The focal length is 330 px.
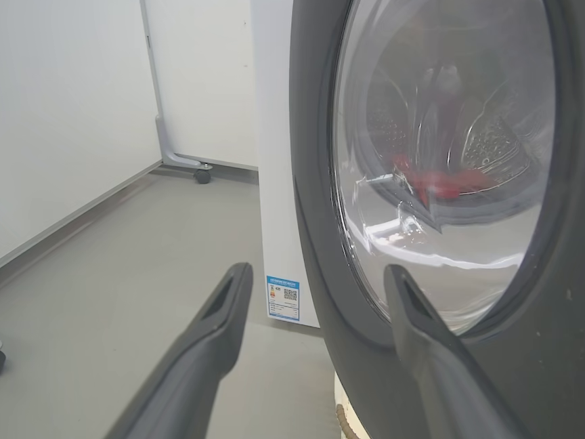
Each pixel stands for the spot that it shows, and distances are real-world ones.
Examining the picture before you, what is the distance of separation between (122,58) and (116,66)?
0.113 feet

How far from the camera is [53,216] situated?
90.0cm

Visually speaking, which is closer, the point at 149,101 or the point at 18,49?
the point at 18,49

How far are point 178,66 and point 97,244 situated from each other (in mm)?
607

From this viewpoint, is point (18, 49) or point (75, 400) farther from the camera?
point (18, 49)

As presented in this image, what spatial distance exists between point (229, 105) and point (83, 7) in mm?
428

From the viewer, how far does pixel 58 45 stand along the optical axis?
2.758 ft

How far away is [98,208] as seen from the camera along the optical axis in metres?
1.117

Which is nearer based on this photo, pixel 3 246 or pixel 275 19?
pixel 275 19

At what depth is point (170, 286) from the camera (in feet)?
2.599

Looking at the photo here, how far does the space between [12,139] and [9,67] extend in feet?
0.491

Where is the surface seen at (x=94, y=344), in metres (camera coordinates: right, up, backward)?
(-0.376, -0.240, -0.644)

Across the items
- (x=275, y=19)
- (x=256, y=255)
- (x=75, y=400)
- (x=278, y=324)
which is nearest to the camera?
(x=275, y=19)

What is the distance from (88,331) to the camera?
67.5 cm

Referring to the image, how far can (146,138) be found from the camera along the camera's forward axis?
3.924ft

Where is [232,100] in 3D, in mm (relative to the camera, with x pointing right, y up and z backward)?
(-186, 378, -1100)

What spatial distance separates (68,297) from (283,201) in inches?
22.56

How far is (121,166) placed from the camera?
1109 millimetres

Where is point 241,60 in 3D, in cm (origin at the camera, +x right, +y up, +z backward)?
(-14.8, 47.3, -102.9)

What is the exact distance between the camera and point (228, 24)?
0.993m

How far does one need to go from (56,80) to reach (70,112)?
8.0 cm

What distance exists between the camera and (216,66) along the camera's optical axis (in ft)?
3.497

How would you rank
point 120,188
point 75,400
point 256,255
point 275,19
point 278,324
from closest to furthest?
1. point 275,19
2. point 75,400
3. point 278,324
4. point 256,255
5. point 120,188
